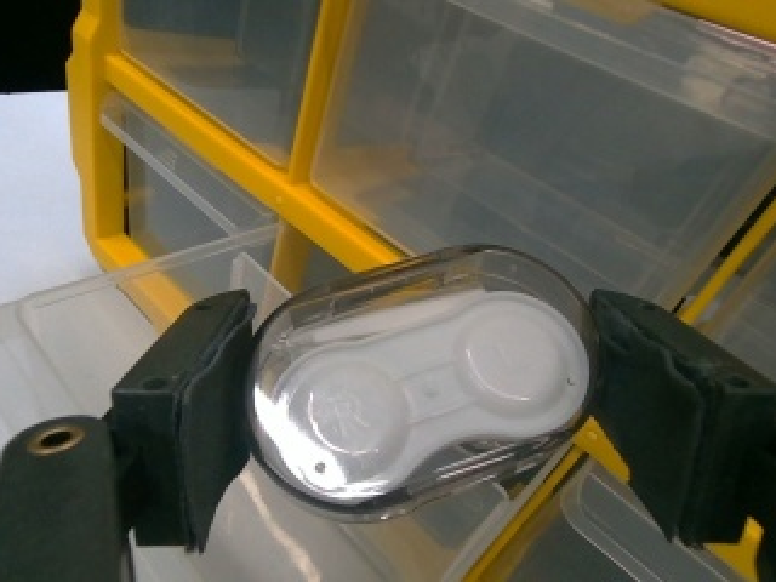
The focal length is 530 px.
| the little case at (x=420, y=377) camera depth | 0.07 m |
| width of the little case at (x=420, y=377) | 0.03 m |
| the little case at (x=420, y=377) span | 0.05 m |
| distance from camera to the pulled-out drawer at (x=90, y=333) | 0.26 m |
